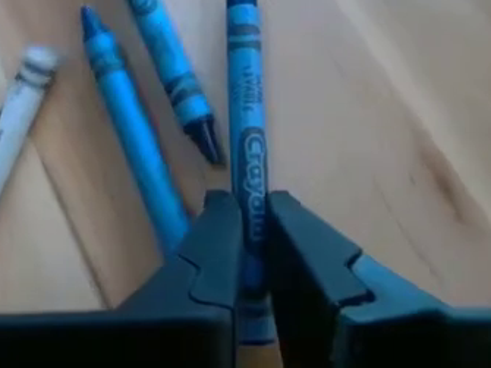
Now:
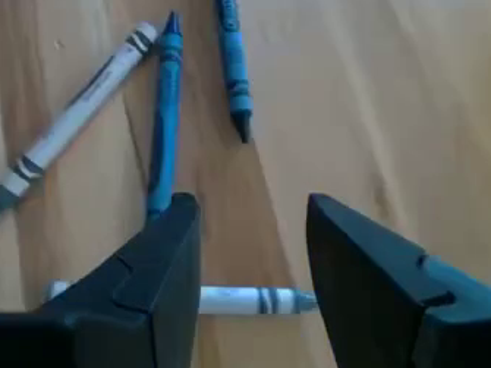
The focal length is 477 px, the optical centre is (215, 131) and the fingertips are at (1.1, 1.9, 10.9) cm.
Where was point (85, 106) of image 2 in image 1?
out of view
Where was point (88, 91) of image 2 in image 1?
out of view
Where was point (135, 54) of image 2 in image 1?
[29, 94]
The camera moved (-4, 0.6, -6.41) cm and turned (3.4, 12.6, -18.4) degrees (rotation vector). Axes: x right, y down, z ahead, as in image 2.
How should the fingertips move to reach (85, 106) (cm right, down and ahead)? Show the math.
Match in image 1: out of view, so can't triangulate
Depth ≈ 16.8 cm
Right of the camera = (x - centre x) * depth / focal length = (85 - 215) * 16.8 / 477 = -4.6 cm
Down from the camera = (y - centre y) * depth / focal length = (106 - 131) * 16.8 / 477 = -0.9 cm
Offset = (right, down, depth) - fingertips = (-4.6, -0.9, 16.8) - (1.1, 1.9, 10.9) = (-5.7, -2.8, 5.9) cm
Between the fingers? no
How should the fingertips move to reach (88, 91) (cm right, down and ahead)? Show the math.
Match in image 1: out of view, so can't triangulate
Depth ≈ 16.9 cm
Right of the camera = (x - centre x) * depth / focal length = (88 - 215) * 16.9 / 477 = -4.5 cm
Down from the camera = (y - centre y) * depth / focal length = (91 - 131) * 16.9 / 477 = -1.4 cm
Offset = (right, down, depth) - fingertips = (-4.5, -1.4, 16.9) - (1.1, 1.9, 10.9) = (-5.6, -3.3, 6.0) cm
Between the fingers? no
